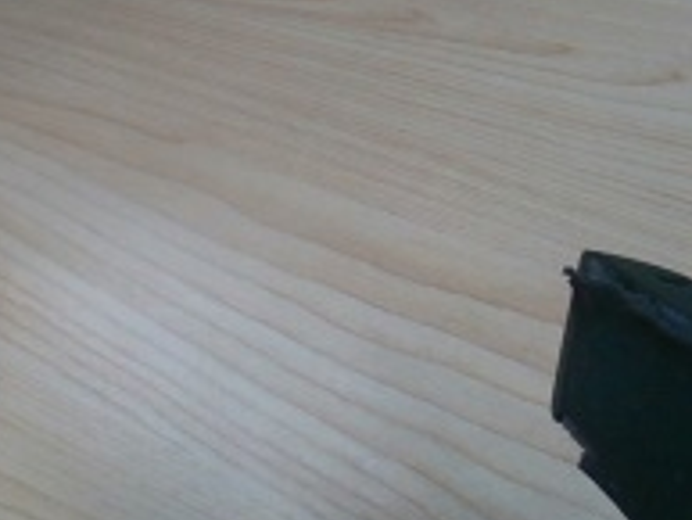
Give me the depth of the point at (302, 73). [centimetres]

25.7

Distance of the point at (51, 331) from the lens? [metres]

0.183

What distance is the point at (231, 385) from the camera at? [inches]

6.9

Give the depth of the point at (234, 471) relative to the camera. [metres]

0.162

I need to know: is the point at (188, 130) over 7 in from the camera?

Yes

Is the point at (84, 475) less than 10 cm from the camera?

No

